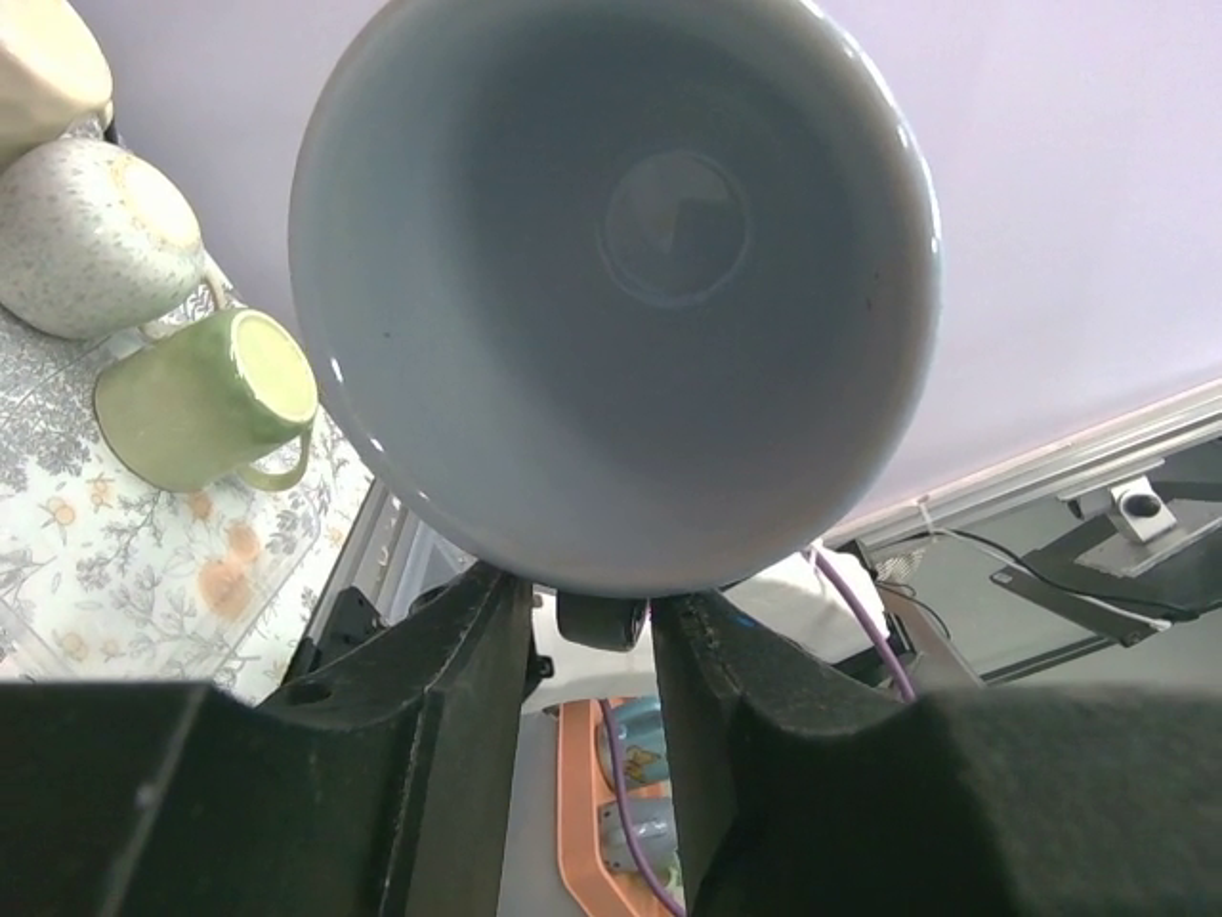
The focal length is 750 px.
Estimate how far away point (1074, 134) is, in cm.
59.0
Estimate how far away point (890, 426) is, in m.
0.097
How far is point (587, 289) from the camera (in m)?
0.129
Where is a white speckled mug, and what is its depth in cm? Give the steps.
Location: (104, 253)
Edges: (112, 144), (112, 331)
Size in the image = 331 − 144 = 187 px
Real size ≈ 9.6 cm
Distance from the camera = focal length × real size ÷ size in the image = 750 × 9.6 ÷ 187 = 38.5 cm
